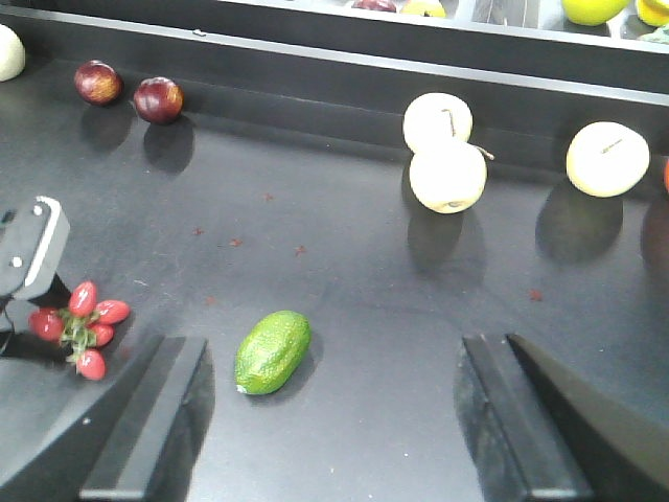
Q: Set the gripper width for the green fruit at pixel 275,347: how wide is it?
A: I'd say 0.050 m.
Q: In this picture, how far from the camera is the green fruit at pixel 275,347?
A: 0.443 m, roughly.
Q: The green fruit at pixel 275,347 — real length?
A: My estimate is 0.082 m.
